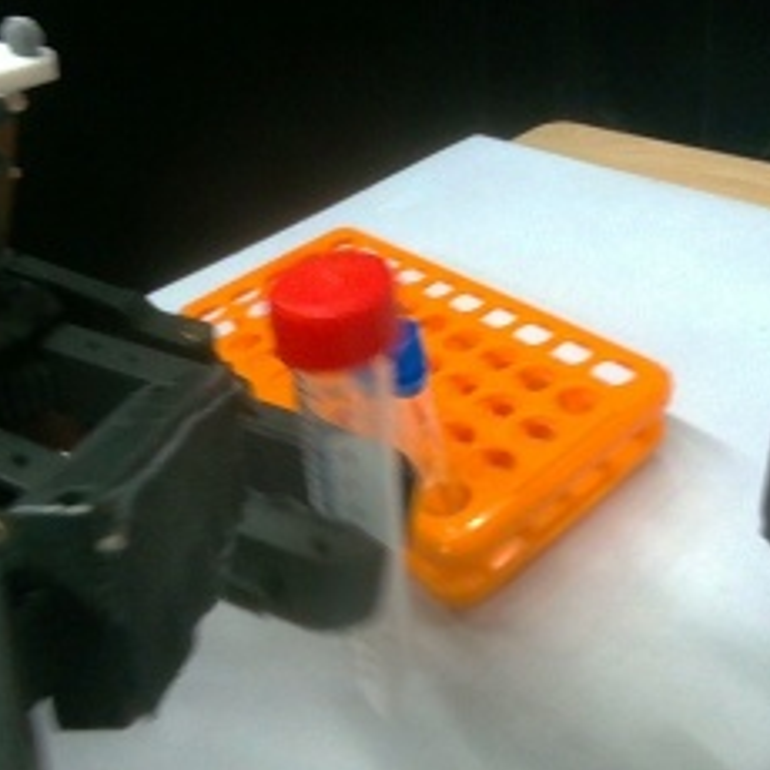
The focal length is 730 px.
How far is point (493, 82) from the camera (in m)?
1.584
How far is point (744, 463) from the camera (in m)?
0.304
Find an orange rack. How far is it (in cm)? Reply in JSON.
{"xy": [554, 400], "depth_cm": 28.7}
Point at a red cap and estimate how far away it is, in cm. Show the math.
Position in the image: (329, 296)
Edges: (271, 319), (394, 302)
Size in the image = sqrt((394 - 271)^2 + (319 - 302)^2) = 124 px
True size: about 1.8 cm
Depth = focal length * true size / size in the image = 730 * 1.8 / 124 = 10.6 cm
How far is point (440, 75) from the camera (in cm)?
144.9
